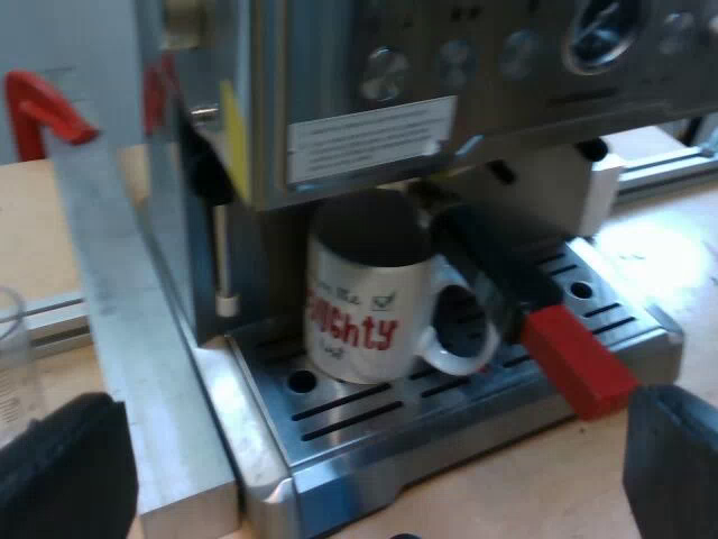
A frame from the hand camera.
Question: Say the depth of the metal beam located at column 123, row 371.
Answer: Approximately 421 mm.

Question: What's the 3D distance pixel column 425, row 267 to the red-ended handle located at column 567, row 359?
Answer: Approximately 123 mm.

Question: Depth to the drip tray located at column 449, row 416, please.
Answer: Approximately 410 mm.

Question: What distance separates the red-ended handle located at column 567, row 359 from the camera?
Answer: Approximately 258 mm.

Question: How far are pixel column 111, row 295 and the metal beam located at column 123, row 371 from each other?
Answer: Approximately 73 mm.

